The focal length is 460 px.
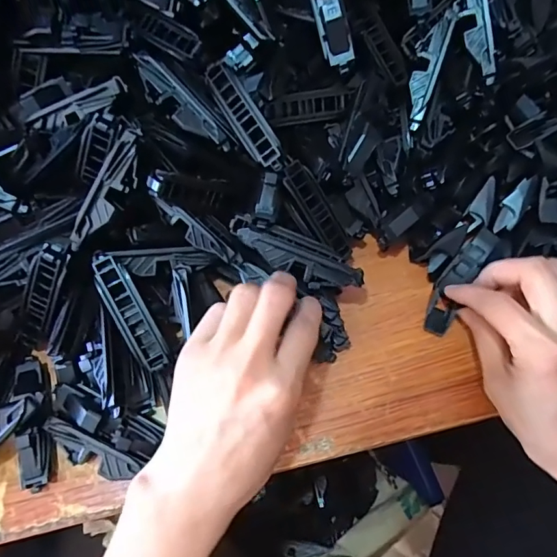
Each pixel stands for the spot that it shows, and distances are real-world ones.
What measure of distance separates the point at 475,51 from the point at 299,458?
0.985 feet

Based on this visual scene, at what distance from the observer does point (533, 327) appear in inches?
9.83

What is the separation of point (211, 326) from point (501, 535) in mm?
368

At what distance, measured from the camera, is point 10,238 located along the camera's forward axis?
0.903 feet

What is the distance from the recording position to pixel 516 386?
26.2cm

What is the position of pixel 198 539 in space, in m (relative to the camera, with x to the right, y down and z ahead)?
(-0.038, 0.126, 0.223)

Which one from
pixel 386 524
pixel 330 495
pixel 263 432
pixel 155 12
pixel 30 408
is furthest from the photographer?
pixel 330 495

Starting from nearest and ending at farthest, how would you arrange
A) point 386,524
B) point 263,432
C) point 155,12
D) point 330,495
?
point 263,432
point 155,12
point 386,524
point 330,495

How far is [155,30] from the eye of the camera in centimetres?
29.7

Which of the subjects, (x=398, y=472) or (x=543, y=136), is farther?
(x=398, y=472)

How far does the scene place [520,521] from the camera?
1.381ft

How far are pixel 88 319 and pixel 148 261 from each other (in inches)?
2.06

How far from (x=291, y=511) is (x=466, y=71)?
1.905ft

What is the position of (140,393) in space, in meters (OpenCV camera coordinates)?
(-0.087, 0.073, 0.294)

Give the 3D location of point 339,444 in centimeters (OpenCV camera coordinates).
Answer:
(3.9, 10.5, 29.6)

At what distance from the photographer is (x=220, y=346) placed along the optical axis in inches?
9.17

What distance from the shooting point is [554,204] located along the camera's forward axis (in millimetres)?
316

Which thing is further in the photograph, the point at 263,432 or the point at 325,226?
the point at 325,226

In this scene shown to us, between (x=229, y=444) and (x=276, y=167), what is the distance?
16.7cm

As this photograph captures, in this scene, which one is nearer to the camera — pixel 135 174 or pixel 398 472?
pixel 135 174

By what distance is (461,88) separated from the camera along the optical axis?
32.2 cm

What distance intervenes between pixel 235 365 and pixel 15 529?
0.588 feet

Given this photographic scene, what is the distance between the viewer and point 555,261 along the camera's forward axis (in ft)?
0.883
